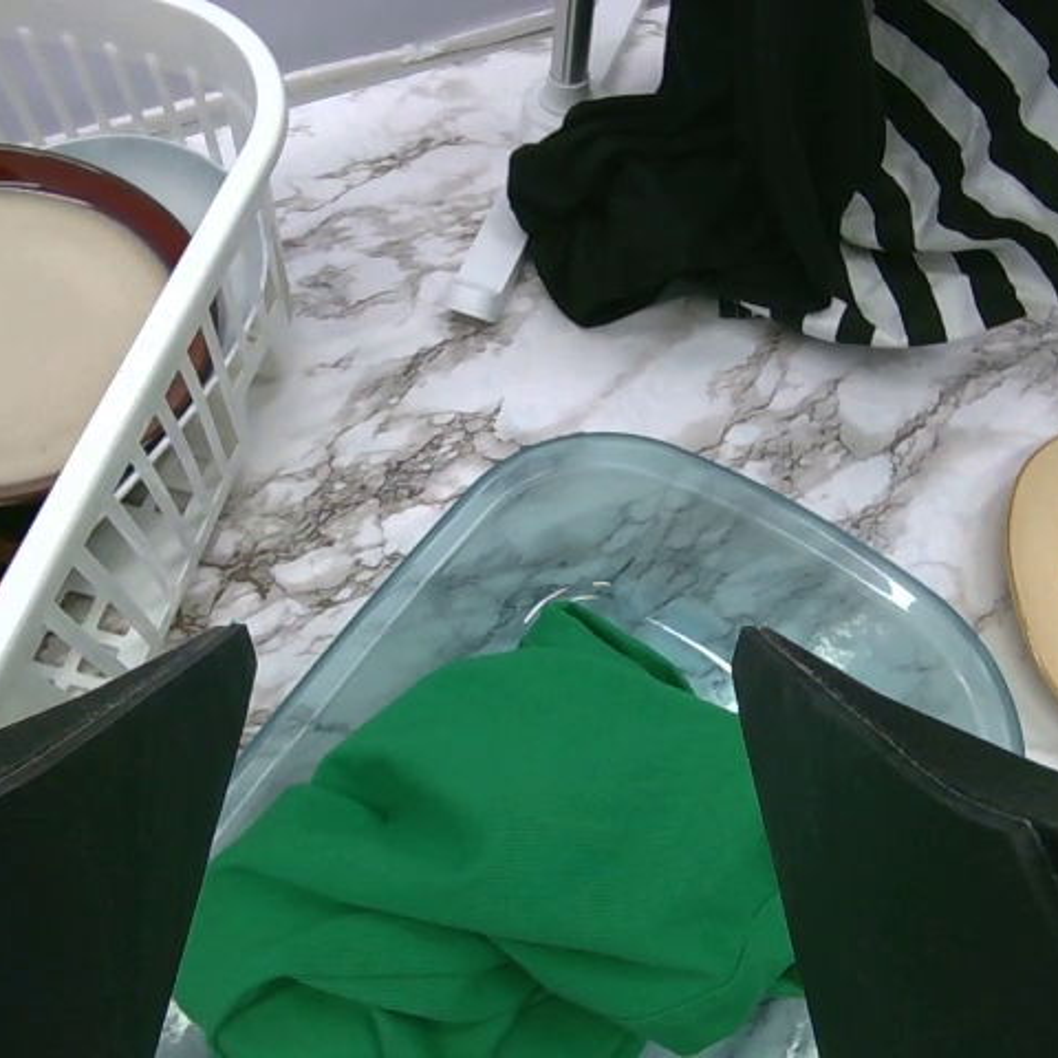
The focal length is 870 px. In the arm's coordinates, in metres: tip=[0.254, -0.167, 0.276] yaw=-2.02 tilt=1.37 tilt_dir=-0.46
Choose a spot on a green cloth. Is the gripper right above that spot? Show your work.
Green cloth: pixel (519, 869)
Going straight down, the gripper lands at: (494, 816)
Offset right in the picture ≈ 0.008 m
Offset up in the picture ≈ -0.016 m
Picture right, in the arm's axes = (cos(yaw), sin(yaw)) = (cos(-2.02), sin(-2.02)) = (-0.434, -0.901)
Picture up, in the arm's axes = (-sin(yaw), cos(yaw)) = (0.901, -0.434)
Move = offset right × picture right + offset up × picture up = 0.008 × (-0.434, -0.901) + (-0.016) × (0.901, -0.434) = (-0.018, 0.000) m
New position = tip + move = (0.254, -0.167) + (-0.018, 0.000) = (0.236, -0.167) m
Distance to move = √((-0.018)² + 0.000²) = 0.018 m
Lined up (within 0.02 m)? 0.018 < 0.02, so yes
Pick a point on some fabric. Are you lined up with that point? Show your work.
Fabric: pixel (887, 170)
Going straight down, the gripper lands at: (494, 816)
Offset right in the picture ≈ 0.212 m
Offset up in the picture ≈ 0.352 m
Picture right, in the arm's axes = (cos(yaw), sin(yaw)) = (cos(-2.02), sin(-2.02)) = (-0.434, -0.901)
Picture up, in the arm's axes = (-sin(yaw), cos(yaw)) = (0.901, -0.434)
Move = offset right × picture right + offset up × picture up = 0.212 × (-0.434, -0.901) + 0.352 × (0.901, -0.434) = (0.225, -0.344) m
New position = tip + move = (0.254, -0.167) + (0.225, -0.344) = (0.479, -0.511) m
Distance to move = √(0.225² + (-0.344)²) = 0.411 m
Lined up (within 0.02 m)? 0.411 ≥ 0.02, so no
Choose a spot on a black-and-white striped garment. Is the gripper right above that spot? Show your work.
Black-and-white striped garment: pixel (1043, 120)
Going straight down, the gripper lands at: (494, 816)
Offset right in the picture ≈ 0.241 m
Offset up in the picture ≈ 0.294 m
Picture right, in the arm's axes = (cos(yaw), sin(yaw)) = (cos(-2.02), sin(-2.02)) = (-0.434, -0.901)
Picture up, in the arm's axes = (-sin(yaw), cos(yaw)) = (0.901, -0.434)
Move = offset right × picture right + offset up × picture up = 0.241 × (-0.434, -0.901) + 0.294 × (0.901, -0.434) = (0.160, -0.345) m
New position = tip + move = (0.254, -0.167) + (0.160, -0.345) = (0.414, -0.512) m
Distance to move = √(0.160² + (-0.345)²) = 0.380 m
Lined up (within 0.02 m)? 0.380 ≥ 0.02, so no
